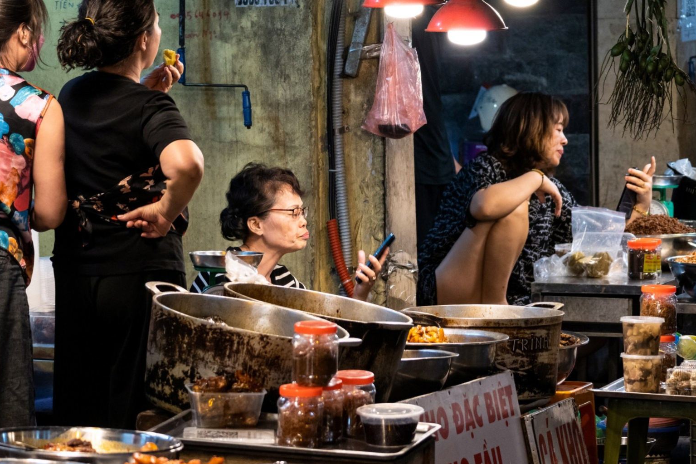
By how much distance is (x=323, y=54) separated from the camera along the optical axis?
1068 cm

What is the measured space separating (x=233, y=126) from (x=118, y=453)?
7707mm

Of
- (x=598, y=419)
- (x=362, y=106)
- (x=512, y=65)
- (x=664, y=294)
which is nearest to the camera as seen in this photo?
(x=664, y=294)

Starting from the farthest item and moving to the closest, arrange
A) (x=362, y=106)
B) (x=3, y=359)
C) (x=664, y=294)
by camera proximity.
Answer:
(x=362, y=106) → (x=664, y=294) → (x=3, y=359)

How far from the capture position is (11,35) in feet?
18.5

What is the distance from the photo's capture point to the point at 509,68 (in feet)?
57.8

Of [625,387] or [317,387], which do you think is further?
[625,387]

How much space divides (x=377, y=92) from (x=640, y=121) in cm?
241

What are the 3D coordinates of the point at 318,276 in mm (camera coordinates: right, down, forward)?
(-181, 269, 10665)

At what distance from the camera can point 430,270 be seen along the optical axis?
32.0 ft

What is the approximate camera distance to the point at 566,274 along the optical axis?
9.05 metres

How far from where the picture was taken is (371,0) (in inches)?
333

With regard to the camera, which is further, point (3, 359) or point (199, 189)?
point (199, 189)

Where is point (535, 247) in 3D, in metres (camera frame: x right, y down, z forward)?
(1.05, 0.09, 9.84)

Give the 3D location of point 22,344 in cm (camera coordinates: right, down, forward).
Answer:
(-102, 35, 553)

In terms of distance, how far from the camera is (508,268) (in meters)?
9.28

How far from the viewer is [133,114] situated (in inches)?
224

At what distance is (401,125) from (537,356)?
15.2ft

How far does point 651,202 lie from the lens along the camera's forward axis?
1081 centimetres

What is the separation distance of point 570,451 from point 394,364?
1922 millimetres

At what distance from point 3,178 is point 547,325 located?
5.80 ft

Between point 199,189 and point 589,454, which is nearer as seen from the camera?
point 589,454

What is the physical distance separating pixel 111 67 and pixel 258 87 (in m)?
4.97
